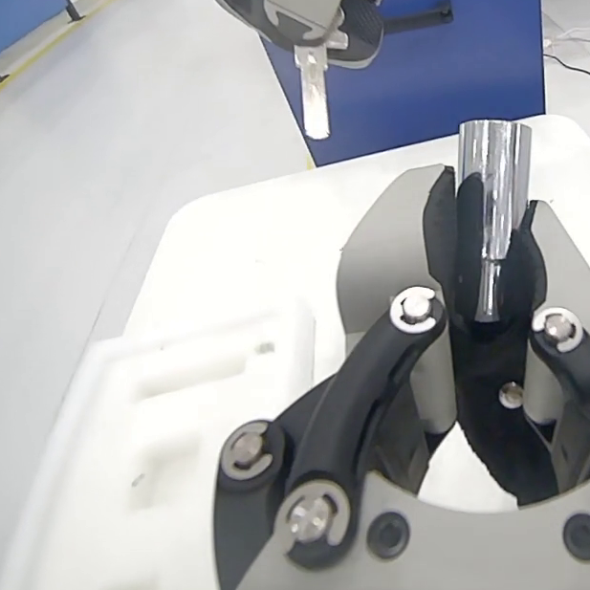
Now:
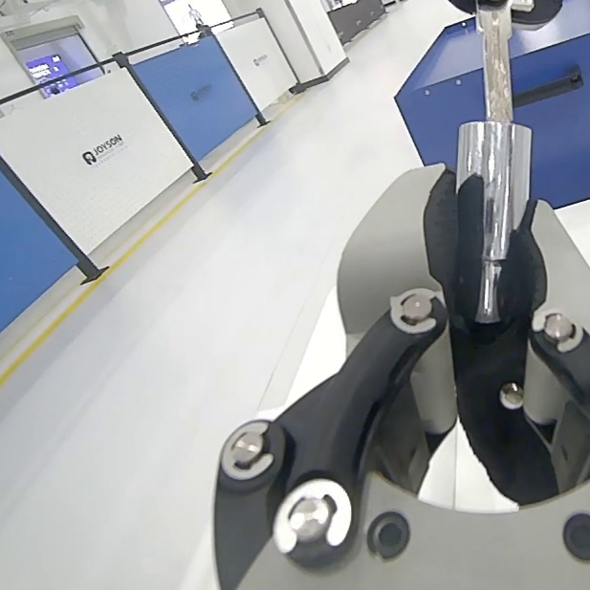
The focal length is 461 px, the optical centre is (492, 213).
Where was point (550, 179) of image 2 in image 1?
[416, 111]
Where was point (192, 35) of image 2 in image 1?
out of view
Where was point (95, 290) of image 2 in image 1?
out of view
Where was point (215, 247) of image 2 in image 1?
[17, 166]
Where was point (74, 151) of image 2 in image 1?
out of view
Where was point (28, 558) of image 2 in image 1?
out of view
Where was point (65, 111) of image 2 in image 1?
out of view
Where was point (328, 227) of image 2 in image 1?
[163, 148]
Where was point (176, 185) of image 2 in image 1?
out of view
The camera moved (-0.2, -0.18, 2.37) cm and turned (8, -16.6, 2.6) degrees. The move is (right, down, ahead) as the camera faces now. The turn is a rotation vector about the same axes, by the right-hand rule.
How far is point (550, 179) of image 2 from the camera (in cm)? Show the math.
In image 1: (416, 111)
Lens distortion: small
Corrected for the turn = (416, 111) rotated by (-8, 16.6, -2.6) degrees = (548, 178)
Disparity in x = 548 - 550 = -2 px, too small to triangulate
Estimated depth ≈ 72.0 cm
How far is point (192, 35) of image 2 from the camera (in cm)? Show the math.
In image 1: out of view, so can't triangulate
Estimated depth ≈ 441.5 cm
